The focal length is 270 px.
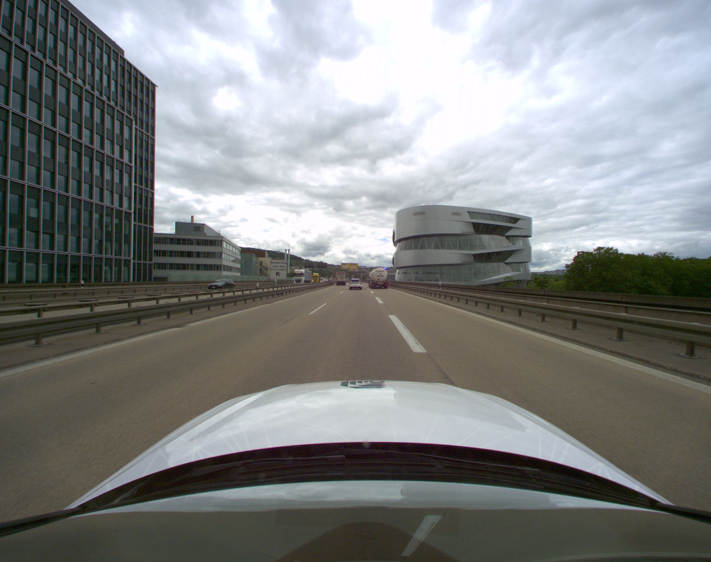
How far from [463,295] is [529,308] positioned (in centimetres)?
620

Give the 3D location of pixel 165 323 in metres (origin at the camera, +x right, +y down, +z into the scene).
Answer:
(-6.50, 1.43, 9.38)

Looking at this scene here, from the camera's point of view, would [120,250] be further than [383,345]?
Yes

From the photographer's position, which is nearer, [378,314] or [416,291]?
[378,314]

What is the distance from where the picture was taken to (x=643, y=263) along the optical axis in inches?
2952

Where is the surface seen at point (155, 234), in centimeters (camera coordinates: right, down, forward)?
(-5726, -1315, 7797)

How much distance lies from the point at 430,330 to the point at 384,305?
7.94 meters

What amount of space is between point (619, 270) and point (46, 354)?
105 meters

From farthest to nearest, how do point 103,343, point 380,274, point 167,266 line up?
point 167,266
point 380,274
point 103,343

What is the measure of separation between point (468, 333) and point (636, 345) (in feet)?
11.1

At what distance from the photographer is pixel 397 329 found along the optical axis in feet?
27.0

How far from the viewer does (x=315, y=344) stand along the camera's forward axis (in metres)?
6.48

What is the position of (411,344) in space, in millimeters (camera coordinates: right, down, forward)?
(1324, 1472, 6355)

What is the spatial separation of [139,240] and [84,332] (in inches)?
2729

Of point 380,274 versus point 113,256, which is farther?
point 113,256

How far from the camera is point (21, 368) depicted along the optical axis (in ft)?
16.4

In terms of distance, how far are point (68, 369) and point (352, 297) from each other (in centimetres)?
1876

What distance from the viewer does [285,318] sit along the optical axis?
10.7m

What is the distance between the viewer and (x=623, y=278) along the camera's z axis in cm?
7430

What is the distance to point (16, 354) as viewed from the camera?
5.54m

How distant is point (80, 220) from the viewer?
41.5m

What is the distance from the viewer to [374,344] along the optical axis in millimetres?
6378

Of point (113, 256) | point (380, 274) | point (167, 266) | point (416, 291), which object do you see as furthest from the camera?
point (167, 266)
